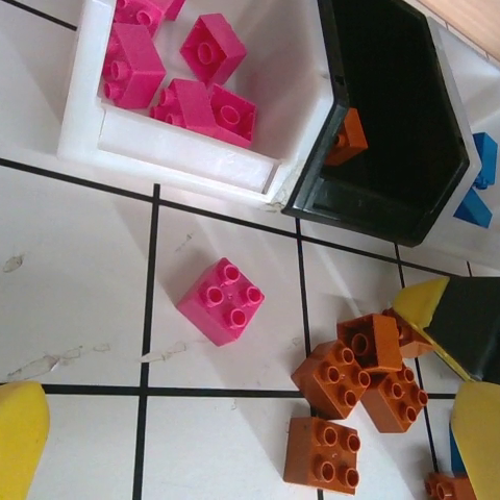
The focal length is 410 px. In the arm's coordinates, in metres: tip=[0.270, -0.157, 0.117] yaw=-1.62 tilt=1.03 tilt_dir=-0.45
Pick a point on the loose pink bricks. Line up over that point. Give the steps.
Loose pink bricks: at (221, 300)
Where the gripper would land: (110, 423)
Gap right in the picture ≈ 0.038 m
Gap up in the picture ≈ 0.056 m
Picture right, in the arm's axes = (cos(yaw), sin(yaw)) = (cos(-1.62), sin(-1.62)) = (-0.049, -0.999)
Picture up, in the arm's axes = (-sin(yaw), cos(yaw)) = (0.999, -0.049)
Move = gap right × picture right + gap up × picture up = 0.038 × (-0.049, -0.999) + 0.056 × (0.999, -0.049) = (0.054, -0.041) m
Target = tip + move = (0.270, -0.157) + (0.054, -0.041) = (0.324, -0.198) m
Length of the move = √(0.054² + (-0.041)²) = 0.068 m
Already lined up (within 0.02 m)? 0.068 ≥ 0.02, so no
